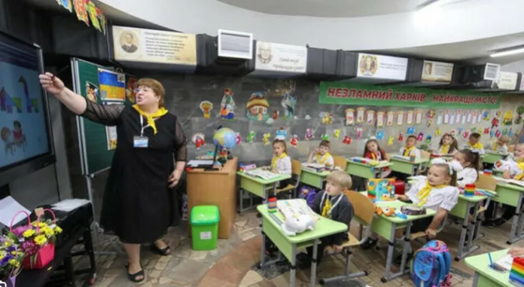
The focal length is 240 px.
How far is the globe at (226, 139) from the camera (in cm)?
322.1
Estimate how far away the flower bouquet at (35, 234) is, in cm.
126.4
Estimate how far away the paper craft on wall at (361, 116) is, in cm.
474.6
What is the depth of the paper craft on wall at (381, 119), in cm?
496.5
